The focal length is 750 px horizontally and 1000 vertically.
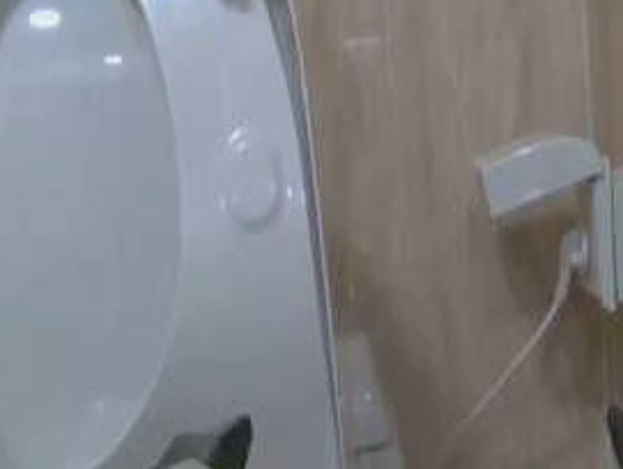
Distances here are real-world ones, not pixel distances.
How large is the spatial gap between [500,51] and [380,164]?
16.1 centimetres

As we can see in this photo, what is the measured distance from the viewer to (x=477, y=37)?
2.622 feet

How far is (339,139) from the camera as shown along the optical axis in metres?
0.81

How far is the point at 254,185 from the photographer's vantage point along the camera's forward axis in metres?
0.47

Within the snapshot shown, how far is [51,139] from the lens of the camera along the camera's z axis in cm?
54.9

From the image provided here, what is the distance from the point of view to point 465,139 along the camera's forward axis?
800mm

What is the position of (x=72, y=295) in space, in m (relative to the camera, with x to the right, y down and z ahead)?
(-0.162, 0.031, 0.540)

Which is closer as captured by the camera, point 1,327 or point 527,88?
point 1,327

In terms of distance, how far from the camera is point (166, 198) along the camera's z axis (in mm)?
534

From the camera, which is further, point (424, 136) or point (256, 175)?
point (424, 136)

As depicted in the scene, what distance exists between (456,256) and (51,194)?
0.43 metres

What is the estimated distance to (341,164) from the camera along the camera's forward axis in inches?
32.04

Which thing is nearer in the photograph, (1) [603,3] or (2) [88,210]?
(2) [88,210]

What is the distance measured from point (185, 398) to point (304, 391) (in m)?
0.07

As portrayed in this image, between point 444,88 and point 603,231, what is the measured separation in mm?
218

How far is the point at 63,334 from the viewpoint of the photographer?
1.770ft

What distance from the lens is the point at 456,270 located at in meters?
0.80

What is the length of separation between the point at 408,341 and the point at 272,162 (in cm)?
38.4

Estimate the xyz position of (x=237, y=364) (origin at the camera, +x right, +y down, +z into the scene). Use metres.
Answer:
(-0.042, 0.058, 0.456)

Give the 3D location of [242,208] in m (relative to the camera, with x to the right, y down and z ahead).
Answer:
(-0.040, -0.012, 0.465)

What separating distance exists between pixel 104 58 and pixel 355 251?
0.35 meters
